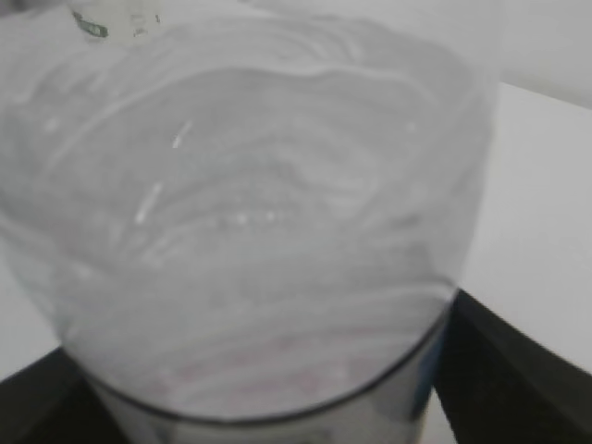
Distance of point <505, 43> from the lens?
38.6 centimeters
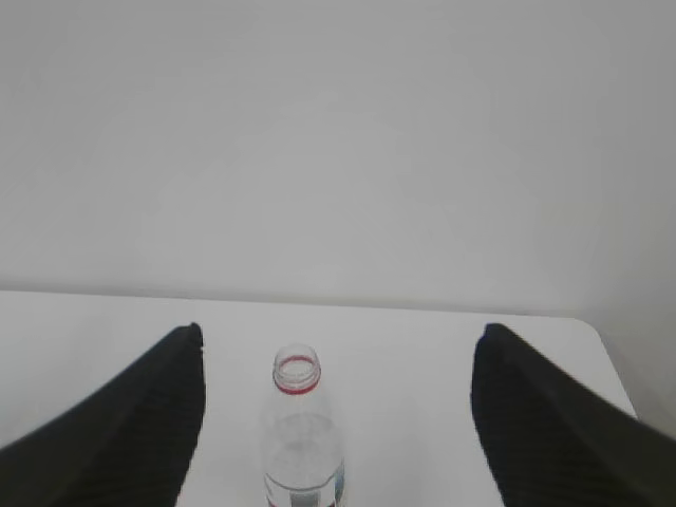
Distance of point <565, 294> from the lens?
67.9 centimeters
